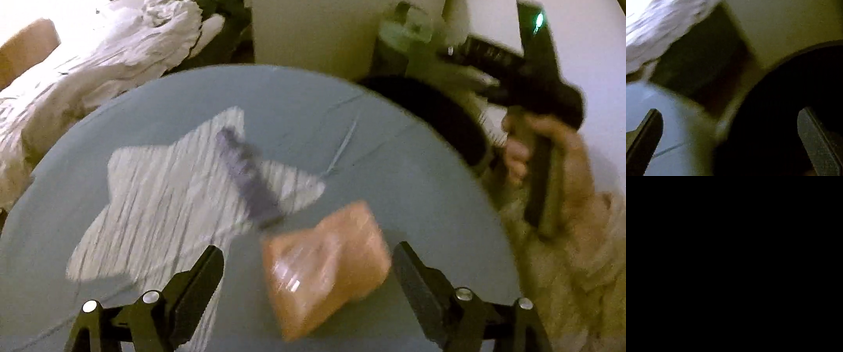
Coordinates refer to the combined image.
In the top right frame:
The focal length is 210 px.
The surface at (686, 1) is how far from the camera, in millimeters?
Around 894 mm.
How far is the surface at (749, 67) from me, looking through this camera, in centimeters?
Around 103.9 cm.
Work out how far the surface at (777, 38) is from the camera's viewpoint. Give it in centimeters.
Around 63.0 cm.
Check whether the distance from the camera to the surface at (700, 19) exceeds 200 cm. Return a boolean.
False
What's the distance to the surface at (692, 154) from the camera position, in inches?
Around 7.3 in.
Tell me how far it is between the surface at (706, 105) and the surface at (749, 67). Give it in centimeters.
Around 33.5 cm.
